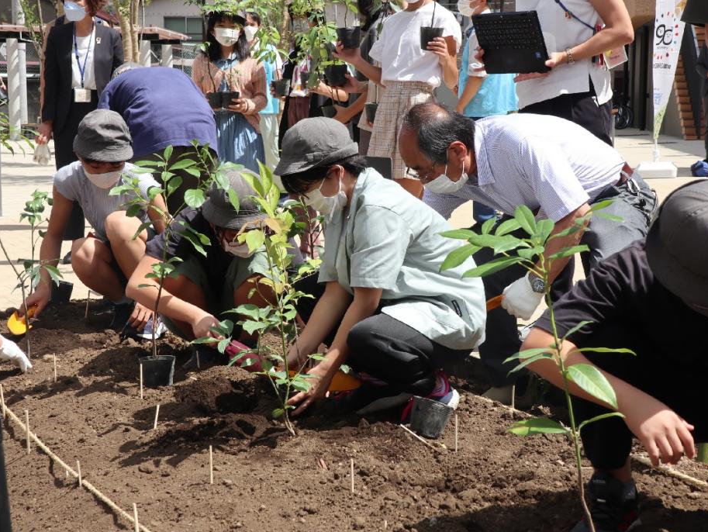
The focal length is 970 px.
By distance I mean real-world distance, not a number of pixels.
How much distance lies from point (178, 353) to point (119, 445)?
1070 millimetres

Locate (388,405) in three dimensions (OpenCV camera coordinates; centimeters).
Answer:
(12, 48, 327)

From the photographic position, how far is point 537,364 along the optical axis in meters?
2.14

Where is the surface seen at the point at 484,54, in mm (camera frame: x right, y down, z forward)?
(545, -884, 4040)

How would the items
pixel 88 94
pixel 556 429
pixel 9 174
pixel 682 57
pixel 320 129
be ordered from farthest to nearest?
pixel 682 57
pixel 9 174
pixel 88 94
pixel 320 129
pixel 556 429

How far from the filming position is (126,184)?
373cm

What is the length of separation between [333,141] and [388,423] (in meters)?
0.93

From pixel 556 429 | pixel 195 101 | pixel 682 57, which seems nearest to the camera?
pixel 556 429

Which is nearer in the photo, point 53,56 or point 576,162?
point 576,162

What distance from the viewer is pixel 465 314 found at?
128 inches

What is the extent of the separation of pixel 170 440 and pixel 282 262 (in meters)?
0.68

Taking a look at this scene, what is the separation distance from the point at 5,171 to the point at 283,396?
12157mm

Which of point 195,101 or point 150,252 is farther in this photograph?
point 195,101

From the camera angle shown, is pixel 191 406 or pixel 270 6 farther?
pixel 270 6

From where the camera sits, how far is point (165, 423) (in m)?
3.26

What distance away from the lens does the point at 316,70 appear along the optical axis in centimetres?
578

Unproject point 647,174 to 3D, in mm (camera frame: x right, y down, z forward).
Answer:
(3248, -1015, 10654)

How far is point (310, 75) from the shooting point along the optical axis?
19.2ft

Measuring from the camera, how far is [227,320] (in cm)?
313

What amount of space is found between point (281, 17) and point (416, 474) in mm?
4820

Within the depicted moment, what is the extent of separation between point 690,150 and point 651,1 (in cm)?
557

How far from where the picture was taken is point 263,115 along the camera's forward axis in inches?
255

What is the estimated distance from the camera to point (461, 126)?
10.5 feet
